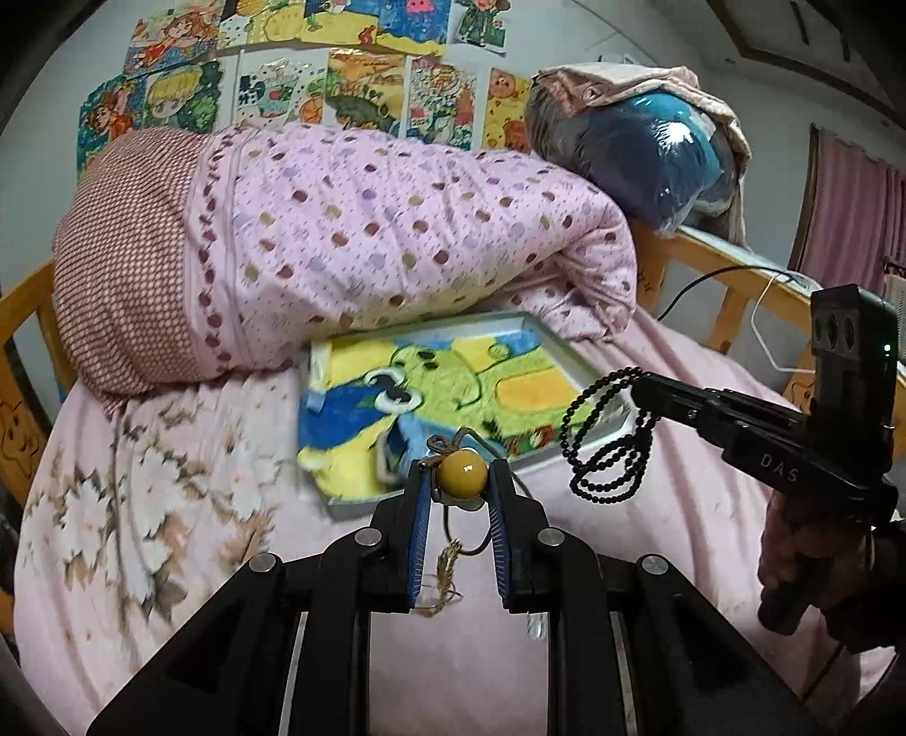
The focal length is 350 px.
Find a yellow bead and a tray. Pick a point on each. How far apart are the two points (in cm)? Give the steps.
Yellow bead: at (464, 471), depth ≈ 11.1 cm
Tray: at (573, 366), depth ≈ 46.7 cm
Gap in the image plane ≈ 17.1 cm
Depth gap = 46.7 - 11.1 = 35.6 cm
Straight-line distance = √(gap in the image plane² + depth gap²) = √(17.1² + 35.6²) = 39.5 cm
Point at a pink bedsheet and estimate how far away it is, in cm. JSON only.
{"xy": [231, 496], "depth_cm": 26.7}
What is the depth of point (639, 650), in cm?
4.7
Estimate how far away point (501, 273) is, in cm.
44.8
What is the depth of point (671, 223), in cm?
48.9
